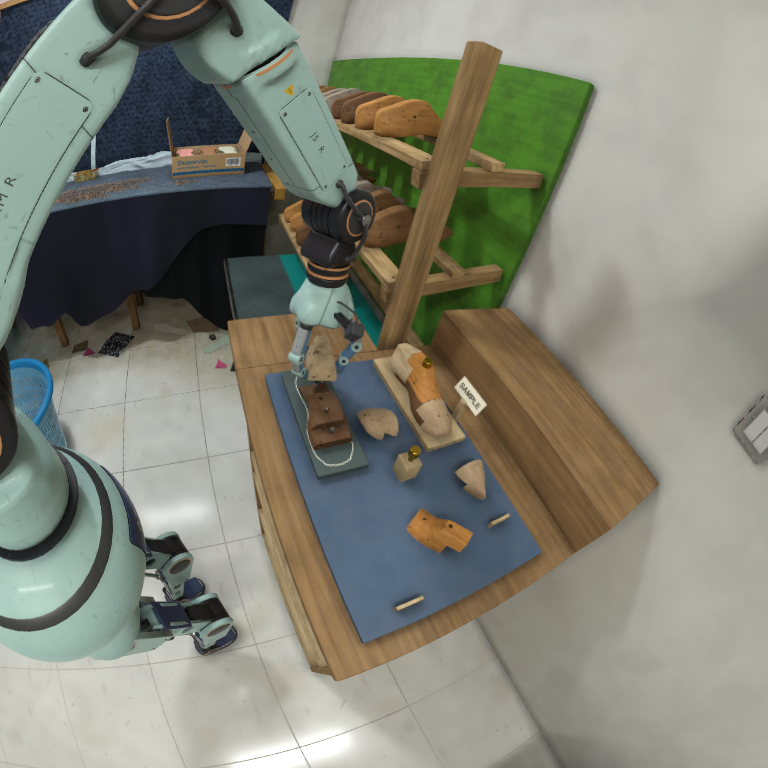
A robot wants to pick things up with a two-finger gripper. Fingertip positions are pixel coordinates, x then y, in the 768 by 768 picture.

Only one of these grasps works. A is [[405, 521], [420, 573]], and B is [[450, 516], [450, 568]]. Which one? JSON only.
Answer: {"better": "B", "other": "misses"}

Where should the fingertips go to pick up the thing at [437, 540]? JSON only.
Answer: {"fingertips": [[433, 509], [446, 557]]}

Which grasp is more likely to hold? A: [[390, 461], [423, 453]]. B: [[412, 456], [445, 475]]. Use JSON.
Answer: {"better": "A", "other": "finger_hits_object"}

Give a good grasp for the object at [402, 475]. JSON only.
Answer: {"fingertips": [[392, 451], [427, 468]]}

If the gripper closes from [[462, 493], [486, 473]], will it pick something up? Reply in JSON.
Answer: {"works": true}

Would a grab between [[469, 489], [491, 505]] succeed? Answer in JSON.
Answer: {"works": false, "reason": "finger_hits_object"}

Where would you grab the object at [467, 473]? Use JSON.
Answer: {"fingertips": [[448, 479], [487, 479]]}

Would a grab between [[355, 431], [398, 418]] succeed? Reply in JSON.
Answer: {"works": true}

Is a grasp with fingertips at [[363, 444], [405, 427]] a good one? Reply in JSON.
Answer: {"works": false, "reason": "slips"}

